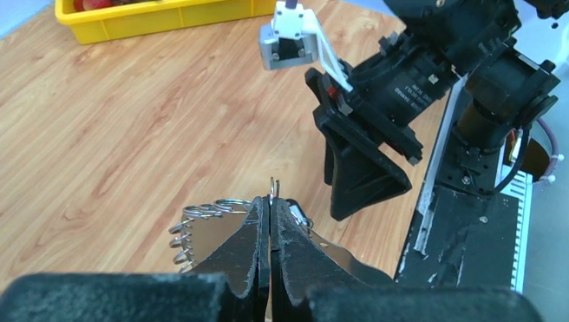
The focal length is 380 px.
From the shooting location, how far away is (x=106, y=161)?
0.48 m

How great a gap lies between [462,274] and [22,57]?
2.316ft

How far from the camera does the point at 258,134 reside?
525 millimetres

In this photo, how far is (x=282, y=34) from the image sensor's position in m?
0.25

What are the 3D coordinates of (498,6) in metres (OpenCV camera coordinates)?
(0.131, -0.095, 0.232)

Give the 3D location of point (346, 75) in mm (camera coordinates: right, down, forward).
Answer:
(47, -65, 287)

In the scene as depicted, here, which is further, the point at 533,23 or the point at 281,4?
the point at 533,23

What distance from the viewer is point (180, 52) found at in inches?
24.15

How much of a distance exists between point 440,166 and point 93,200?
44.6 centimetres

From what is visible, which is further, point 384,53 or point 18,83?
point 18,83

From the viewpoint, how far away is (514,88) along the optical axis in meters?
0.42

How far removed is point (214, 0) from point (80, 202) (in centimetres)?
37.7

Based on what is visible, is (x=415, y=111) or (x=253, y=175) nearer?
(x=415, y=111)

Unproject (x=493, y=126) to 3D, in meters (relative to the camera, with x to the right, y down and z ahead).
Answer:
(0.263, -0.044, 0.478)

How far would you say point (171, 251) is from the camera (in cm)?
41.9

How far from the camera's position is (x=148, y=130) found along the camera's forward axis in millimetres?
516

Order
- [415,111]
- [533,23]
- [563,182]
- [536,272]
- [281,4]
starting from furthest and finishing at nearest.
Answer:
1. [563,182]
2. [536,272]
3. [533,23]
4. [415,111]
5. [281,4]

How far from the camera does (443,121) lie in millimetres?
554

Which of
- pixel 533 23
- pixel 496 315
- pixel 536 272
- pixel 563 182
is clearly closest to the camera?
pixel 496 315

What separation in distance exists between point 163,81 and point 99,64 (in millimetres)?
113

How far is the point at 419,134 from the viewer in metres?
0.54

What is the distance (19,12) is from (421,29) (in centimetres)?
71.7

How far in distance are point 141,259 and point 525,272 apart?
43.1 centimetres
